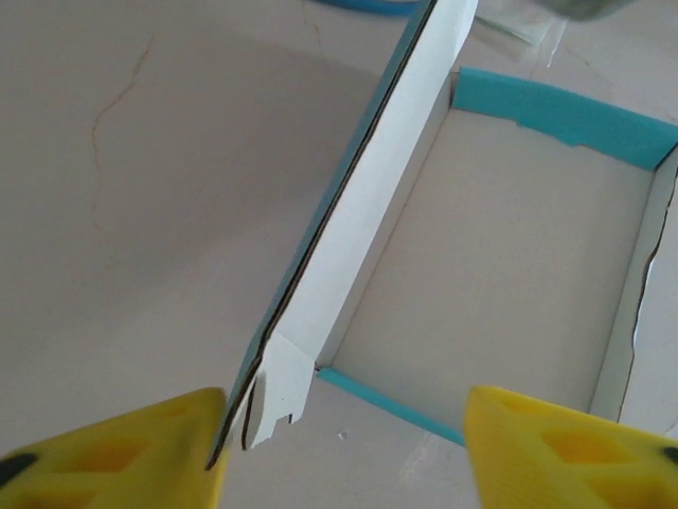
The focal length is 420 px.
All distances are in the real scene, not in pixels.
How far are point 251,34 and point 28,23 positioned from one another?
0.14m

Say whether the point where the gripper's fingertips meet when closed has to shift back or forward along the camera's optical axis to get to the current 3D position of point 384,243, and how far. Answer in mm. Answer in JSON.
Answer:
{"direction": "forward", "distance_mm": 173}

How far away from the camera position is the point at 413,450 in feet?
0.84

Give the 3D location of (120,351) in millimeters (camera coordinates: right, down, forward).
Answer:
(-133, 59, 250)

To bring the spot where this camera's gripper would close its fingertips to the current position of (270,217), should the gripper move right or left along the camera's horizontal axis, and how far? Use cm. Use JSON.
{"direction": "left", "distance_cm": 4.5}

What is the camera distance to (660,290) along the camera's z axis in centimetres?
27.6

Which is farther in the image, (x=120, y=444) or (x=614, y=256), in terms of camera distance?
(x=614, y=256)

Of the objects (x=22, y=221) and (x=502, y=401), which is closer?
(x=502, y=401)

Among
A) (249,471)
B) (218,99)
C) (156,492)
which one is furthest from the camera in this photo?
(218,99)

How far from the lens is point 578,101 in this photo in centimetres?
25.4

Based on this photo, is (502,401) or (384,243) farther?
(384,243)

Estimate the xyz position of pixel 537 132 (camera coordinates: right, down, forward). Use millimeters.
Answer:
(134, -83, 281)

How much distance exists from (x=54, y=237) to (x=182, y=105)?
0.374 feet

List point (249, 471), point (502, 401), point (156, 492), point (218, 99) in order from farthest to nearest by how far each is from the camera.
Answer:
1. point (218, 99)
2. point (249, 471)
3. point (502, 401)
4. point (156, 492)

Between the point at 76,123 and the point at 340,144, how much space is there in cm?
16.8

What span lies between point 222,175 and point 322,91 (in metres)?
0.09

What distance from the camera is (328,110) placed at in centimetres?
27.3

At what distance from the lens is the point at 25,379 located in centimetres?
24.5

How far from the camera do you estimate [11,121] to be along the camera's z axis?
0.26m

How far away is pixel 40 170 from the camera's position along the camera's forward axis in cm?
25.8

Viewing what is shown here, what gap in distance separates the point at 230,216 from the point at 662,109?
306 mm

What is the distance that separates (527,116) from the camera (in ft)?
0.90

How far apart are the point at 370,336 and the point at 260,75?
183 millimetres

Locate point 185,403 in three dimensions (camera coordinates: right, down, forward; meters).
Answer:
(-0.031, 0.030, 0.083)

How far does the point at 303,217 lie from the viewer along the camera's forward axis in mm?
265

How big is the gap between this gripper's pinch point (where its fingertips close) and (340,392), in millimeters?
170

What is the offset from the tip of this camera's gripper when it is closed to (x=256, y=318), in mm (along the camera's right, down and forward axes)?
(-53, 5, 164)
